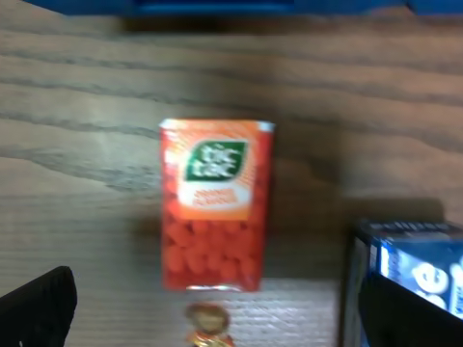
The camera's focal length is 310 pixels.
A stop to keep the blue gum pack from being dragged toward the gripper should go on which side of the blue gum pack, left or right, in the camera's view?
left
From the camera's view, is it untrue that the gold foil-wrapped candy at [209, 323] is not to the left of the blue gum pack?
yes
